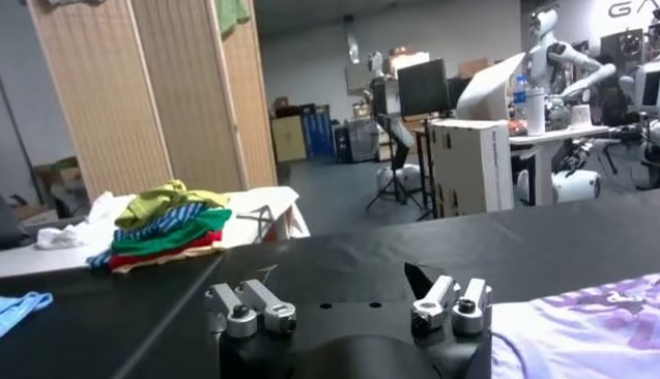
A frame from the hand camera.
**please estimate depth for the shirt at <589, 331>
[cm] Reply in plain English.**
In camera coordinates, the shirt at <589, 331> has a depth of 30.3 cm.

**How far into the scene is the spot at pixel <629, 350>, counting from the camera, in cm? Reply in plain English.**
From the lens, the spot at pixel <629, 350> is about 27.6 cm away.

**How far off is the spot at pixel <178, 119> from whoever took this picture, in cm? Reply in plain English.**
Measured from the camera, the spot at pixel <178, 119> is 214.5 cm away.

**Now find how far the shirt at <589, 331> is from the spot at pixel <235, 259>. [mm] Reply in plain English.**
The distance of the spot at pixel <235, 259> from the shirt at <589, 331> is about 531 mm.

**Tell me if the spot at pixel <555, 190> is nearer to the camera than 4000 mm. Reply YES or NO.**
YES

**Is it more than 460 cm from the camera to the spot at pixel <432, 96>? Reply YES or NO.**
NO

